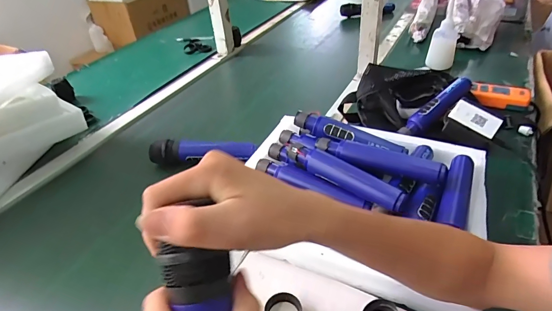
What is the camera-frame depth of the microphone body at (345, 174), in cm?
49.5
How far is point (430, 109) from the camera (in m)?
0.639
